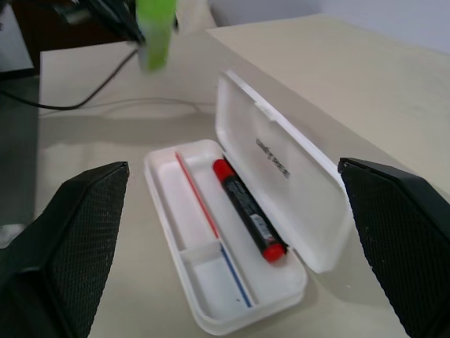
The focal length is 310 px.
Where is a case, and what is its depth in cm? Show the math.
Location: (295, 183)
Opposite edges: (179, 276), (307, 139)
Apparent size = sqrt((307 - 179)**2 + (276 - 139)**2) = 187 px
Actual size ~ 14.0 cm
Depth = focal length * actual size / apparent size = 310 * 14.0 / 187 = 23.2 cm
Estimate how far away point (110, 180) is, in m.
0.085
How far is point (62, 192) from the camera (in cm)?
7.1
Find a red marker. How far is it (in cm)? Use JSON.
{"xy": [272, 247], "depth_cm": 23.8}
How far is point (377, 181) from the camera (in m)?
0.079
